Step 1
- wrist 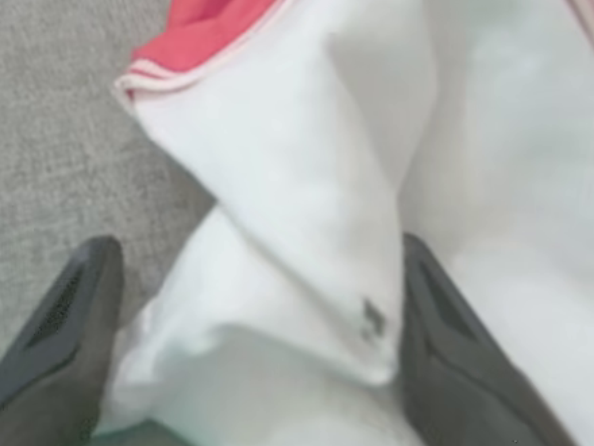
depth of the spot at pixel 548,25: 98 millimeters.
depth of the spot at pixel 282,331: 80 millimeters.
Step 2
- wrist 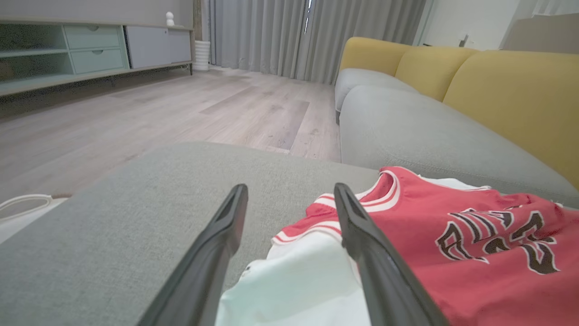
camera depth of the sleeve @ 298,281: 157 millimeters.
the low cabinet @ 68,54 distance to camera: 1274 millimeters.
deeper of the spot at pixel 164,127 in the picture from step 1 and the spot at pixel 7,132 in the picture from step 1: The spot at pixel 7,132 in the picture from step 1.
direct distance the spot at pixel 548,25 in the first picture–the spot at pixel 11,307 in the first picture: 91 millimeters.
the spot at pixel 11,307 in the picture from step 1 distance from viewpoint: 100 millimeters.
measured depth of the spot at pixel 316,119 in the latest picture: 1769 millimeters.
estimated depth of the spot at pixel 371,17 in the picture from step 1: 91 millimeters.
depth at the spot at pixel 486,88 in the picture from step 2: 1021 millimeters.
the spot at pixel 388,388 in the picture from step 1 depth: 87 millimeters.
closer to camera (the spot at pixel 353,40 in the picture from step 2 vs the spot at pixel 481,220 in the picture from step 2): The spot at pixel 481,220 in the picture from step 2.
